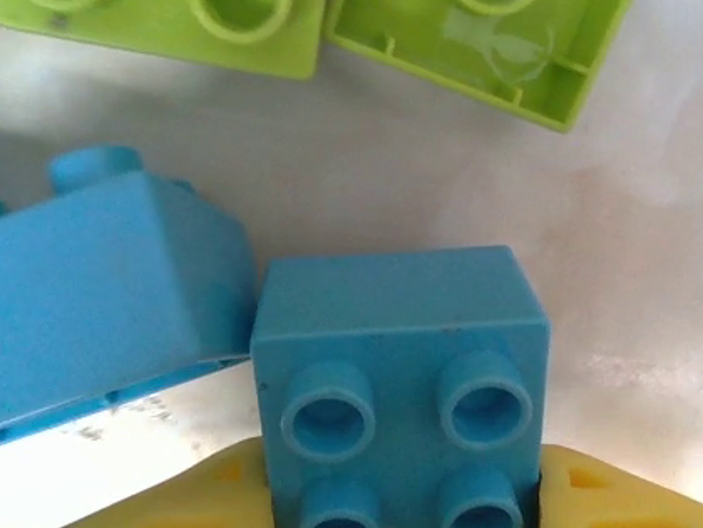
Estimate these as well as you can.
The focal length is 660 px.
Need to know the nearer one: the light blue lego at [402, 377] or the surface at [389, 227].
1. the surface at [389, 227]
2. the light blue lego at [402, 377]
2

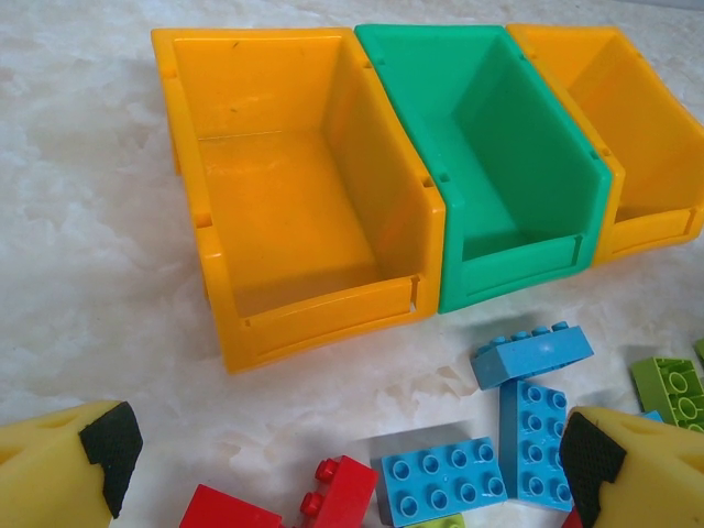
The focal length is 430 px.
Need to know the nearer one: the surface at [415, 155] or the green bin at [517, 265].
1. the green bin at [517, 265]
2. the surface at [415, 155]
2

